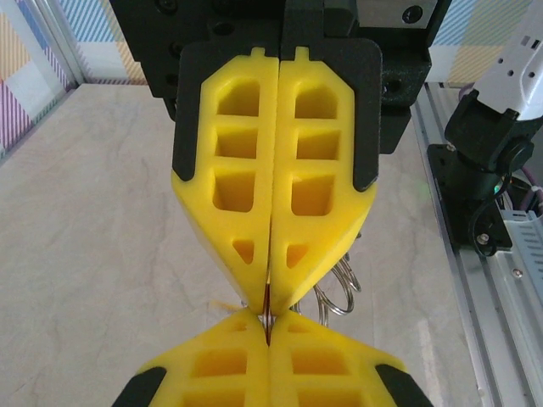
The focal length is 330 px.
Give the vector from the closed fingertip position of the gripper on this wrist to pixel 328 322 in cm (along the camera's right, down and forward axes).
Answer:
(6.7, 9.4, 27.0)

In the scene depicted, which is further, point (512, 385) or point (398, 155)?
point (398, 155)

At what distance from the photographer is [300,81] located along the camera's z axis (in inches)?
3.29

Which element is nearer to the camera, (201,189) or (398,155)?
(201,189)

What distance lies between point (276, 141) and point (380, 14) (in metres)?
0.059

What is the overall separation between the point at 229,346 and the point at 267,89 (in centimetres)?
6.1

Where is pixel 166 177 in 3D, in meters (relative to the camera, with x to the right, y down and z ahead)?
(-0.159, -0.043, 0.531)

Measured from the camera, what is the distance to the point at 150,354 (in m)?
0.350

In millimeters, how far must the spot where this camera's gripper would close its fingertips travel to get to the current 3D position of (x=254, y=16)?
89

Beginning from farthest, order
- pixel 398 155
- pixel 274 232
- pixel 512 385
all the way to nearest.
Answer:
pixel 398 155 → pixel 512 385 → pixel 274 232

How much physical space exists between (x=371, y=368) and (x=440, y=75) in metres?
0.751

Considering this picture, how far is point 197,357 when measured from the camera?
6.8 centimetres

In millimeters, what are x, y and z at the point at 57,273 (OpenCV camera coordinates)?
(-268, 88, 422)

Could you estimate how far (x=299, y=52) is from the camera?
8.5 cm

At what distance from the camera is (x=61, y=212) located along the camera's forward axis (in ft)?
1.614

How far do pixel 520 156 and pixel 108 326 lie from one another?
19.62 inches

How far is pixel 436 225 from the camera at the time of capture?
1.449 feet

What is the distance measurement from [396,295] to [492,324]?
100 millimetres

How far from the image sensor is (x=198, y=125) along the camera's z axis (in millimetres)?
82

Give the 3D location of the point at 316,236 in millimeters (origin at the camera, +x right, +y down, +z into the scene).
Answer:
(11, 7, 77)

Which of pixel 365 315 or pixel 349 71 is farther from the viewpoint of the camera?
pixel 365 315

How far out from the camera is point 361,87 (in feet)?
0.270

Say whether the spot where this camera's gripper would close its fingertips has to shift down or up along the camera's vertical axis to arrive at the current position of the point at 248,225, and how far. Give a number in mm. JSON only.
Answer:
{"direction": "up", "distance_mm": 30}

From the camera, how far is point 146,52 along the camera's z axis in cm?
10.9

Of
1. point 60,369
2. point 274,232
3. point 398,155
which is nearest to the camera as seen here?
point 274,232

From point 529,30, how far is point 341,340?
0.389m

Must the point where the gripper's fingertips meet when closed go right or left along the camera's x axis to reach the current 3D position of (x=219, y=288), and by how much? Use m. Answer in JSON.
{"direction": "left", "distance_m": 0.057}
